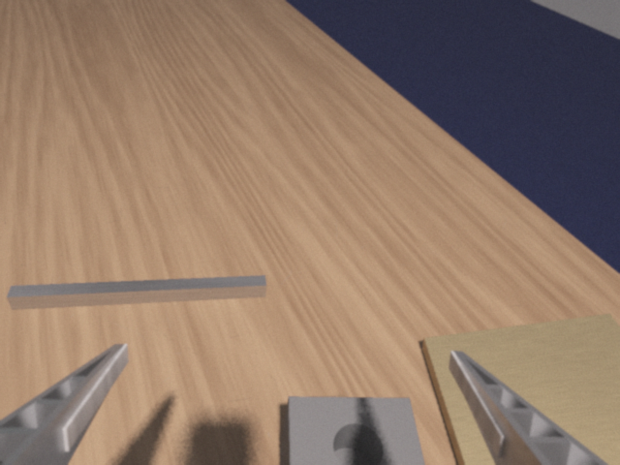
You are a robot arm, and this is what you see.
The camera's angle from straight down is 50 deg.
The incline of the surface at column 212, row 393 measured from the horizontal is 0 deg.
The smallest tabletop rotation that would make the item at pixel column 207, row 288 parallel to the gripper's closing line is 10 deg.
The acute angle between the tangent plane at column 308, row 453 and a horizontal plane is 0 deg.
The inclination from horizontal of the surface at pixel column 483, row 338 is 12 deg.
